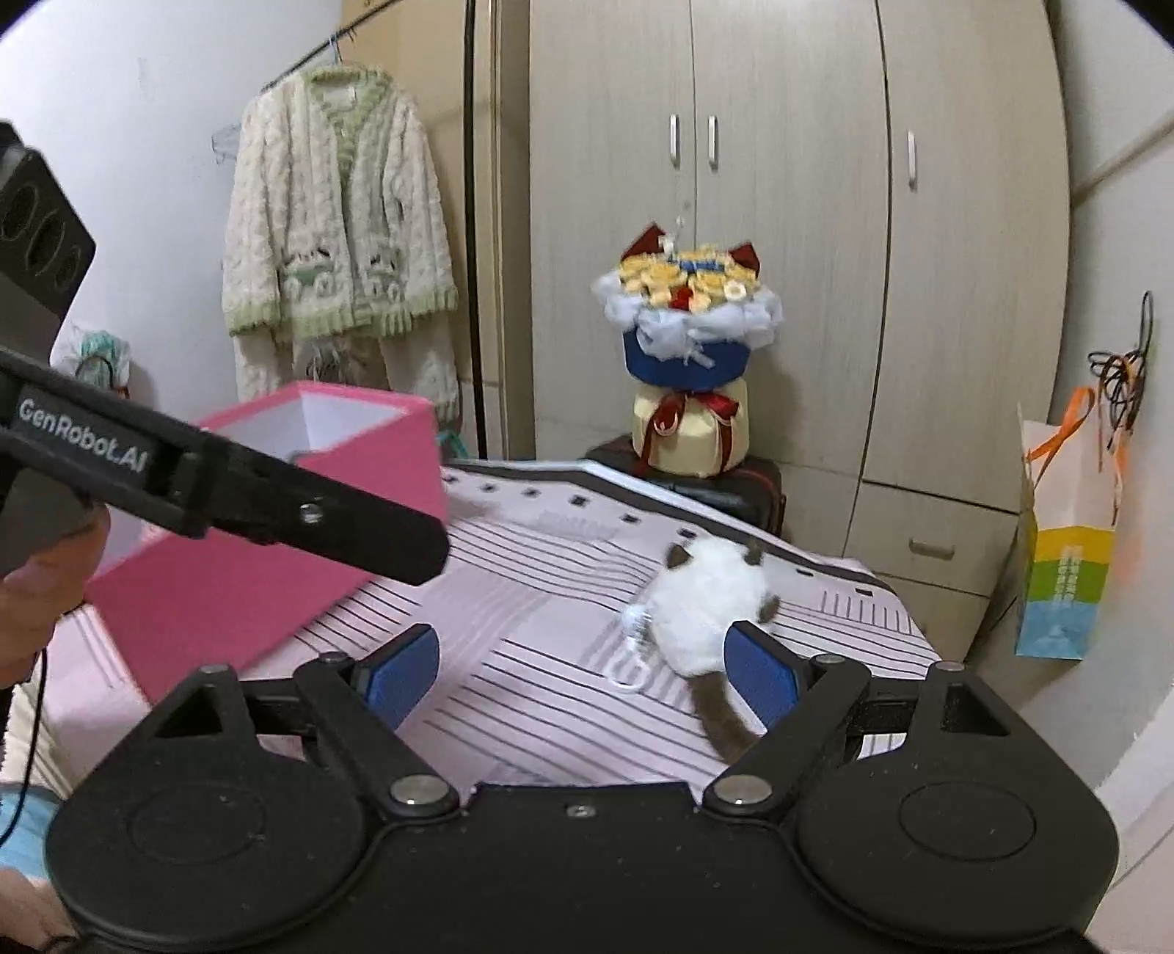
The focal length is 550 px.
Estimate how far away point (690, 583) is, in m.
0.29
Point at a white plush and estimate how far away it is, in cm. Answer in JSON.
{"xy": [695, 601], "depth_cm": 28.6}
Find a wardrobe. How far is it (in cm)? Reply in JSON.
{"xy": [886, 150], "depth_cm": 65.9}
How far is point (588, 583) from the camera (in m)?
0.39
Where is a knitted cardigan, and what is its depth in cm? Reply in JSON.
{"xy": [336, 240], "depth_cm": 98.1}
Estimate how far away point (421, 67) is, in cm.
106.0
